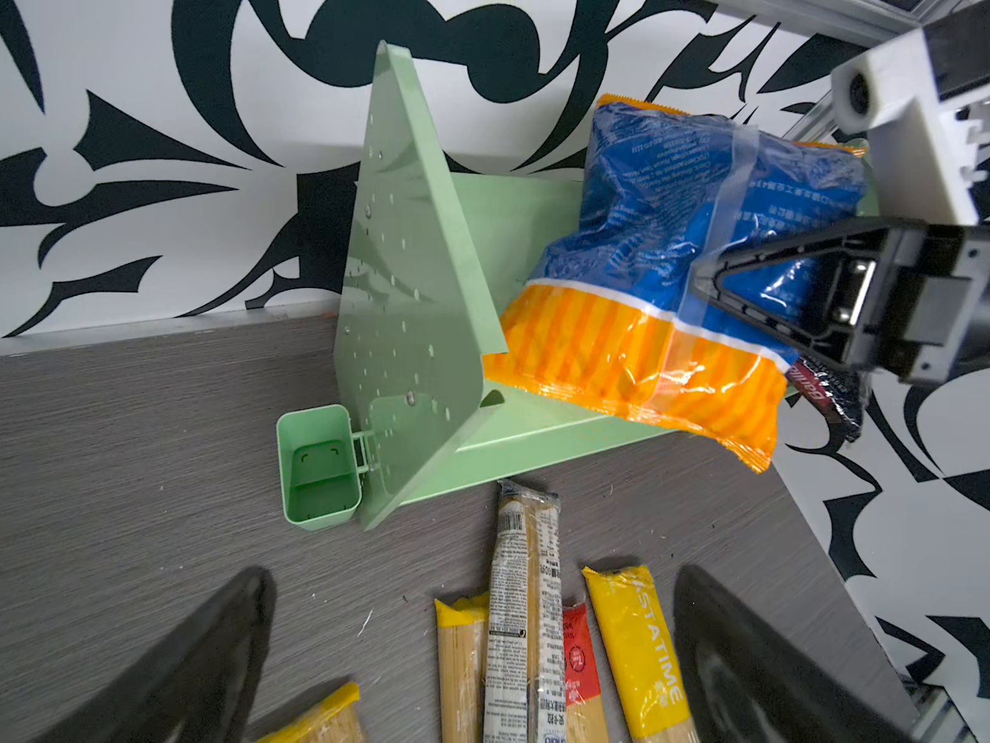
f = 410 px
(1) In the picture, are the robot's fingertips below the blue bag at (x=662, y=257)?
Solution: Yes.
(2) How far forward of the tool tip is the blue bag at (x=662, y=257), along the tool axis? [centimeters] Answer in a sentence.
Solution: Along where the gripper points, the separation between its tips and the blue bag at (x=662, y=257) is 15.3 centimeters.
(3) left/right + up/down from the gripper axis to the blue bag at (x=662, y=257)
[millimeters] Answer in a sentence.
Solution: Aligning the claw with the blue bag at (x=662, y=257) in the gripper frame takes 104 millimeters to the right and 33 millimeters up.
